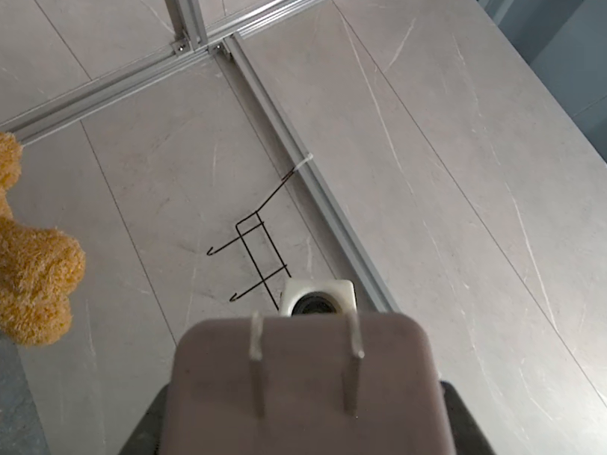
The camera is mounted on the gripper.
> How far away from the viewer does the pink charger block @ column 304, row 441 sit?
7.4 centimeters
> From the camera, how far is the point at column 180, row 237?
81.0 centimeters
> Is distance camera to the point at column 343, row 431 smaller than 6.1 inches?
yes
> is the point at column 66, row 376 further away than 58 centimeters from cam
yes
